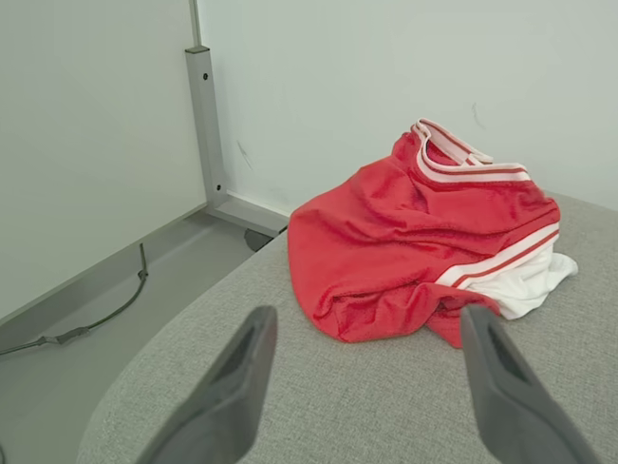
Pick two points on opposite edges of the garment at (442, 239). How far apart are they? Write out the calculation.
Actual size ≈ 19.6 cm
Endpoints: (319, 329), (529, 176)
Size in pixels = √((529 − 319)² + (329 − 176)²) = 260 px
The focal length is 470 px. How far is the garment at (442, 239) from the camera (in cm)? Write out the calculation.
Distance from the camera = focal length × actual size / size in pixels = 470 × 19.6 / 260 = 35.4 cm
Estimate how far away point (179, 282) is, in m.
0.90
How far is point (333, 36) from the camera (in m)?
0.72
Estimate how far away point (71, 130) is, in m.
0.67
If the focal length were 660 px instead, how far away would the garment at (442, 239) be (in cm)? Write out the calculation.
Distance from the camera = focal length × actual size / size in pixels = 660 × 19.6 / 260 = 49.8 cm
